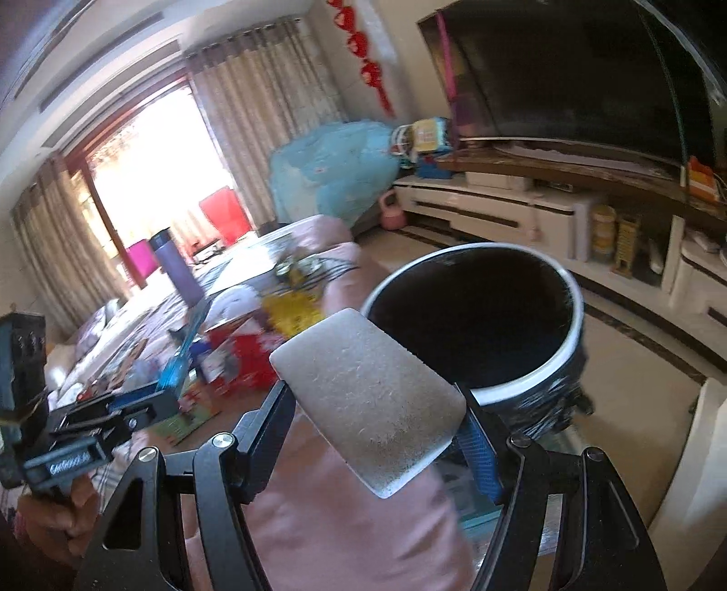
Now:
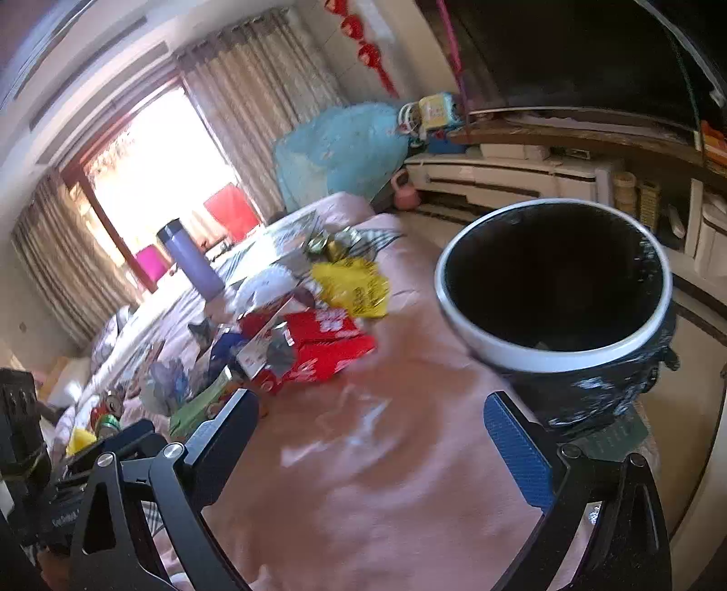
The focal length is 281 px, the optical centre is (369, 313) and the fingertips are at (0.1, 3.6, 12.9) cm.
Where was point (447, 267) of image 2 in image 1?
[375, 305]
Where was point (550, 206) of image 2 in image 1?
[488, 249]
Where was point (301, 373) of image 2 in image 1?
[245, 382]
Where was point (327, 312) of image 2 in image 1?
[268, 336]
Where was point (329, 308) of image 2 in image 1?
[272, 332]
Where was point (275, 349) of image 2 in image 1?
[228, 360]
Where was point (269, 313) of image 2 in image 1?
[231, 330]
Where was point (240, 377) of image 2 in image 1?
[200, 380]
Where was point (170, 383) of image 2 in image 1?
[148, 378]
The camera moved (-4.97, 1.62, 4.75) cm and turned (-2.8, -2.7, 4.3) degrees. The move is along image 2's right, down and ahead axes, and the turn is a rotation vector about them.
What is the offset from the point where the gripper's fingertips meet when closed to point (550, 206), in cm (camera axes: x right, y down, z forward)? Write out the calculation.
Match in image 1: (488, 249)
Lens distortion: too large to triangulate
Estimated depth: about 23.1 cm
Right of the camera: about 18.8 cm
Down from the camera: about -11.1 cm
Offset = (right, down, depth) - fingertips = (18.8, -11.1, 23.1) - (0.1, 3.6, 12.9) = (18.7, -14.7, 10.2) cm
Between the fingers? no
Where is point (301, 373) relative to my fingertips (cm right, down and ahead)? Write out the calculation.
Match in image 1: (245, 382)
Lens distortion: too large to triangulate
Estimated depth: about 20.3 cm
Right of the camera: about -5.0 cm
Down from the camera: about 4.5 cm
Offset = (right, down, depth) - fingertips = (-5.0, 4.5, 20.3) - (0.1, 3.6, 12.9) = (-5.1, 0.9, 7.4) cm
Between the fingers? no
